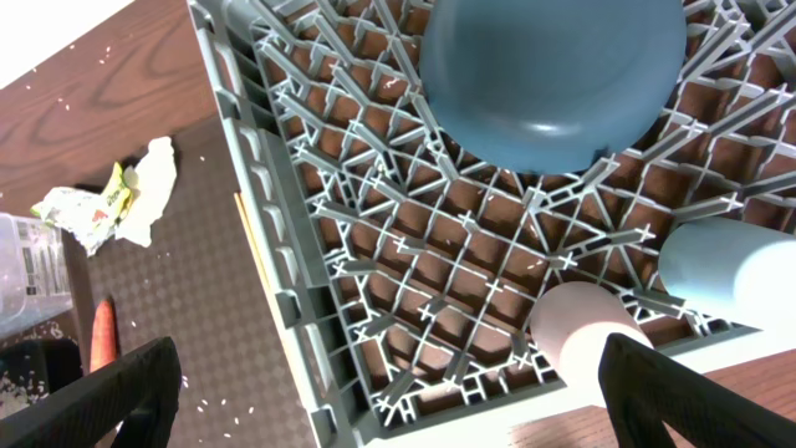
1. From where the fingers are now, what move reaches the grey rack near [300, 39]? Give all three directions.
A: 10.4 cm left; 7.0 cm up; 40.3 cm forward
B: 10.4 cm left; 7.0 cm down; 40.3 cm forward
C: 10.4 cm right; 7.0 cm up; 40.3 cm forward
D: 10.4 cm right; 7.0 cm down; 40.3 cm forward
A
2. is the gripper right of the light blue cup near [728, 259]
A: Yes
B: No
B
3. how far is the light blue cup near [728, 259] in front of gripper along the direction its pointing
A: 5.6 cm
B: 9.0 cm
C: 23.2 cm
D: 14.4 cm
D
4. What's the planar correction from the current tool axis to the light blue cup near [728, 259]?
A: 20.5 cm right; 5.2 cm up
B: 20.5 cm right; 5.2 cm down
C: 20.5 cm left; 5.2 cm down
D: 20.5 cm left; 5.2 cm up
B
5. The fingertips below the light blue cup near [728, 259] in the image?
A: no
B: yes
B
